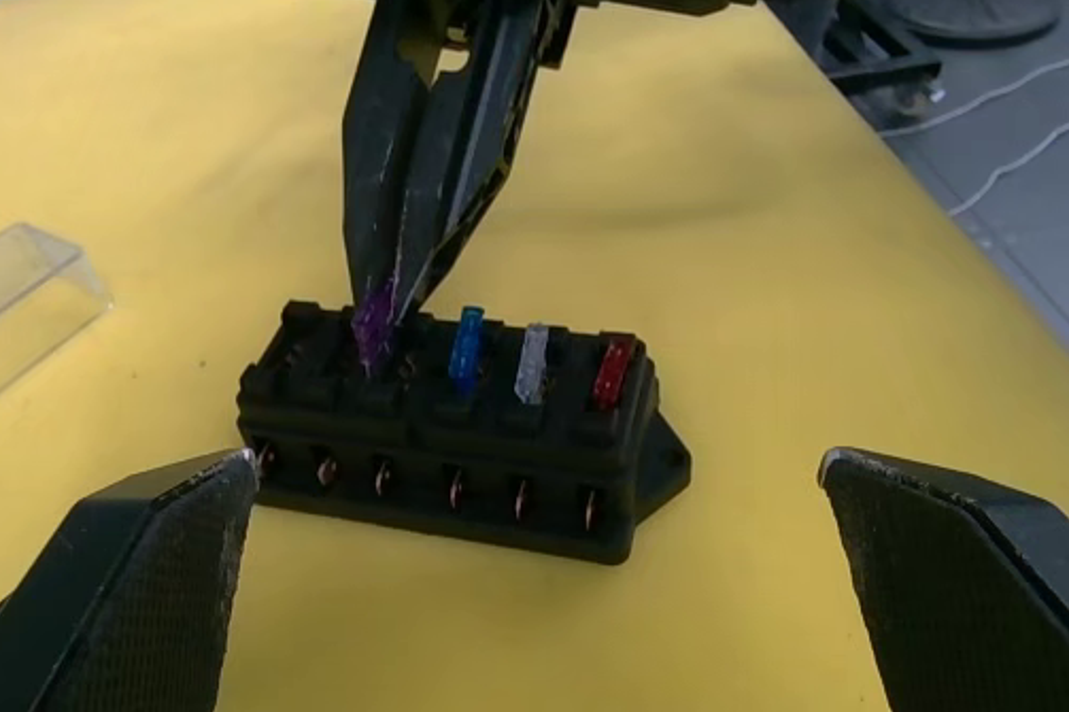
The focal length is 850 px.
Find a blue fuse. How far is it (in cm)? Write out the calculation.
Location: (464, 368)
Endpoints: (461, 394), (468, 307)
Apparent span = √((468 - 461)² + (394 - 307)²) = 87 px
Physical span ≈ 1.9 cm
Depth = focal length · physical span / apparent span = 850 · 1.9 / 87 = 18.6 cm
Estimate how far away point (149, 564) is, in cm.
7.1
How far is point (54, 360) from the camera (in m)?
0.251
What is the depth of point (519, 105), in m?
0.169
